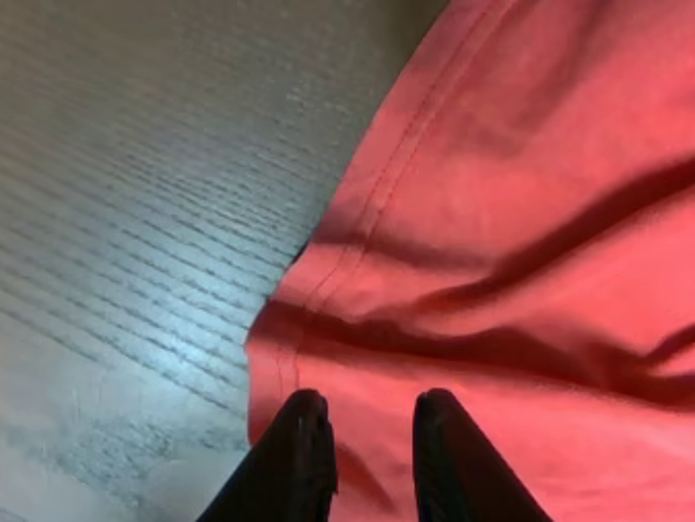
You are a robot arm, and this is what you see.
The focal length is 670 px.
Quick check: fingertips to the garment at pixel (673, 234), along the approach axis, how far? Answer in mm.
Approximately 138 mm.
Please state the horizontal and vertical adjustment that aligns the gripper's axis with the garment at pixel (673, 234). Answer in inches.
You'd move 4.2 in right and 1.9 in down.
